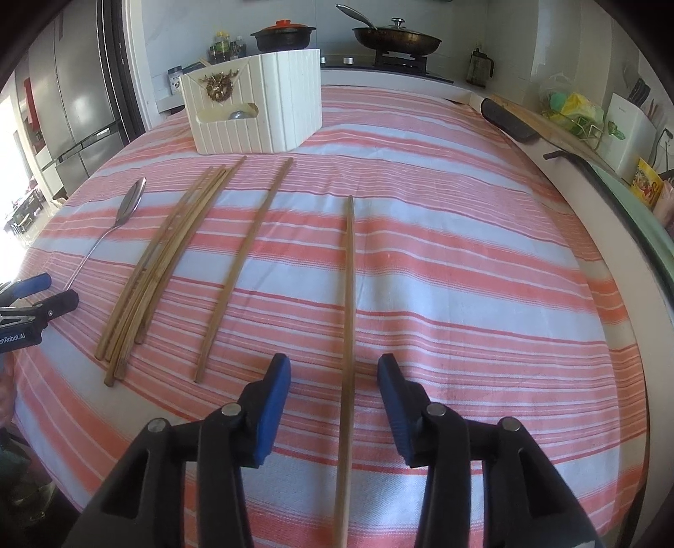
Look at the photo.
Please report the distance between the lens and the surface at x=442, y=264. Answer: Somewhere near 16.2 cm.
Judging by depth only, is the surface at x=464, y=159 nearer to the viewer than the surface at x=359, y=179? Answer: No.
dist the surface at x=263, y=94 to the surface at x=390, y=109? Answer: Close to 28.6 cm.
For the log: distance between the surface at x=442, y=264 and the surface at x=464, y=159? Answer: Approximately 20.5 cm.
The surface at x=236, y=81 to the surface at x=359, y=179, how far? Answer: Roughly 17.7 cm in a straight line.
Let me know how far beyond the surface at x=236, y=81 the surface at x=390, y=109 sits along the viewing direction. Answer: Close to 19.1 cm.
